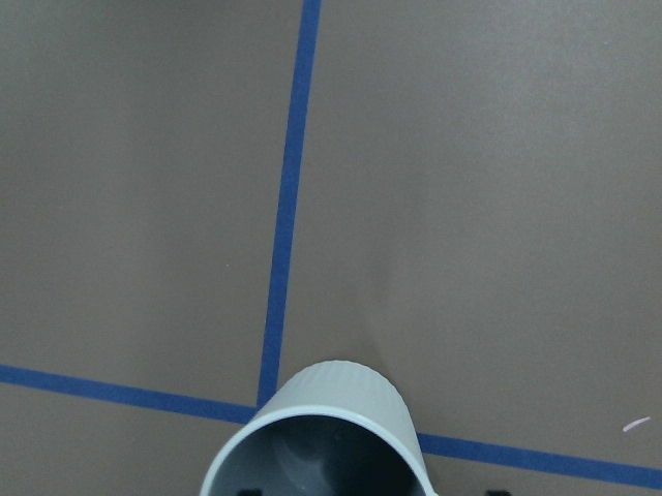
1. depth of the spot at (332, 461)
24.9 cm
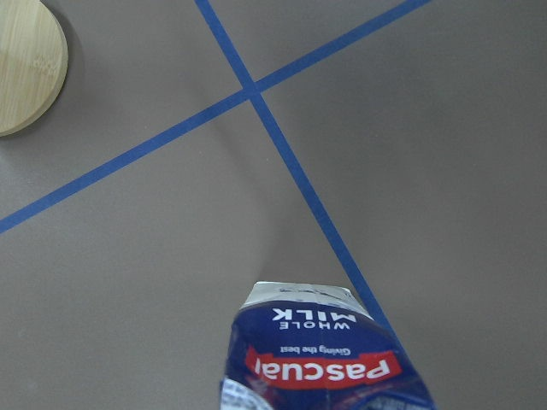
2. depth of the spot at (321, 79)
32.2 cm
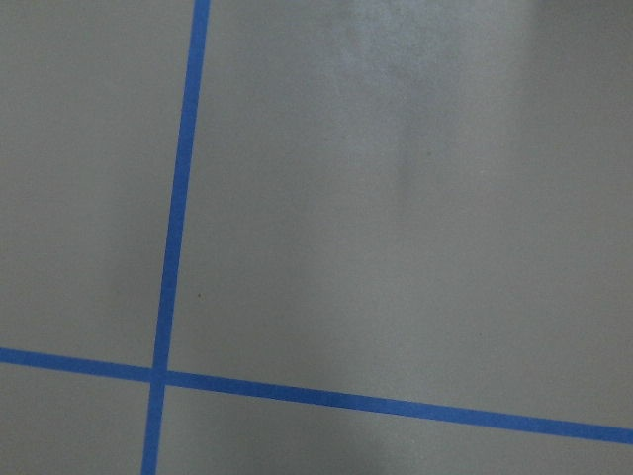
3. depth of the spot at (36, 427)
30.8 cm
